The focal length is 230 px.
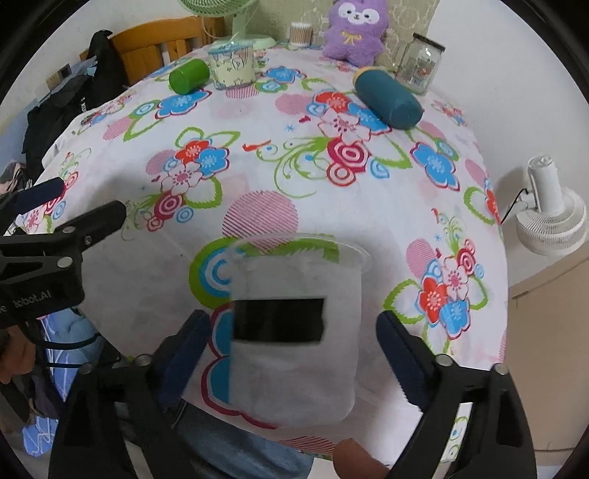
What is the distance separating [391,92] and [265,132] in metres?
0.18

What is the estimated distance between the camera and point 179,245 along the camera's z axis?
6.34 inches

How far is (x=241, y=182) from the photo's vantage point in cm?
19.1

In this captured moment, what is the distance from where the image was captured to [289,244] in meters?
0.17

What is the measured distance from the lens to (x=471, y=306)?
16.0cm

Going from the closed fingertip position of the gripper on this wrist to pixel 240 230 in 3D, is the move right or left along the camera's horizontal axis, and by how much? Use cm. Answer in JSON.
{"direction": "left", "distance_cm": 4.2}

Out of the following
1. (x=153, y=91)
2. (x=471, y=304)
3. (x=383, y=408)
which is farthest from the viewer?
(x=153, y=91)

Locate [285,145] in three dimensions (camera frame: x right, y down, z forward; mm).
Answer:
(-8, -109, 216)

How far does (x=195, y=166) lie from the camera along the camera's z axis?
19.7cm

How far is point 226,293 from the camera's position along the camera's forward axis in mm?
150

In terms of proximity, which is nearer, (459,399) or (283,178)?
(459,399)

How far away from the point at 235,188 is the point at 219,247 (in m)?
0.06

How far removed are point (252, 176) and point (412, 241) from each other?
15.5 centimetres

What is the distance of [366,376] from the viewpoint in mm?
133

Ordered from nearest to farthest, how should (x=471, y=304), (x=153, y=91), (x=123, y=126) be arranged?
(x=471, y=304) → (x=123, y=126) → (x=153, y=91)

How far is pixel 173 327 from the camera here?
0.14 m

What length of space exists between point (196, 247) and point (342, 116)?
24.0 cm

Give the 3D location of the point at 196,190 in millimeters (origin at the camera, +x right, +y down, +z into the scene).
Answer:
(-86, -54, 184)

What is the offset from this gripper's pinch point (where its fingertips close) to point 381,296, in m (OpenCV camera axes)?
(0.066, -0.003, 0.030)

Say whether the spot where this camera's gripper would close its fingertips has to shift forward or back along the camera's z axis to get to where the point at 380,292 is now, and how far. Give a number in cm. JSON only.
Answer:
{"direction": "forward", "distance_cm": 3.1}

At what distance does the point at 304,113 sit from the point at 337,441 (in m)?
0.33

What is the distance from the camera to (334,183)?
0.654 ft

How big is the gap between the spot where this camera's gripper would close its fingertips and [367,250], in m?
0.08

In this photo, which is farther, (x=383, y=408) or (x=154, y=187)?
(x=154, y=187)

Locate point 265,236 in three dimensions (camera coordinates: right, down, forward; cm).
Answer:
(-2.1, -1.1, 17.1)

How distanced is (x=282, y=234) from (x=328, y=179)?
0.07 m

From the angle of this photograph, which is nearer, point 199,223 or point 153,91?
point 199,223
